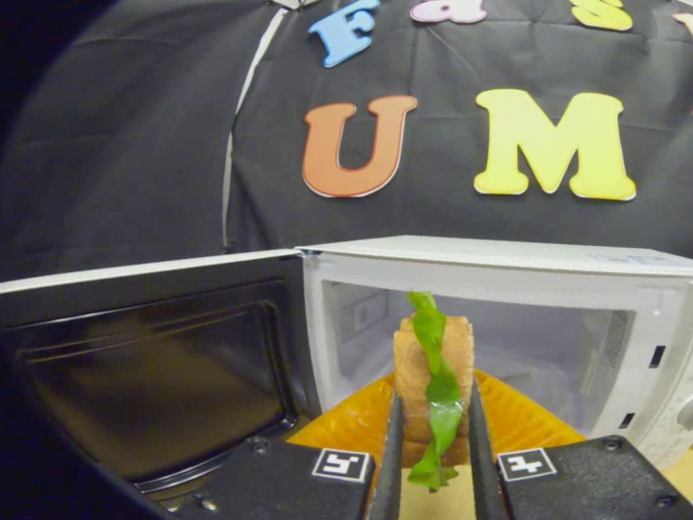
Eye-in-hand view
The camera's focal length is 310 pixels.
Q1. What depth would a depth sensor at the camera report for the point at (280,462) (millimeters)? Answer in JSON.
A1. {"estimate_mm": 64}

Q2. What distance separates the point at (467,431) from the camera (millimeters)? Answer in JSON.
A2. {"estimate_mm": 92}

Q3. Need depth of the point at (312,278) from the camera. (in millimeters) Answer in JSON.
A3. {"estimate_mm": 316}

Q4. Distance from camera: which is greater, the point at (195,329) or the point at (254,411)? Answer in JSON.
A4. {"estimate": "point at (254,411)"}

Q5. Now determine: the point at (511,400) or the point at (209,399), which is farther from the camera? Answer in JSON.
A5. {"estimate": "point at (209,399)"}

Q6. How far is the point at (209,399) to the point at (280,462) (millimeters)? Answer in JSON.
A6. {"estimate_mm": 208}

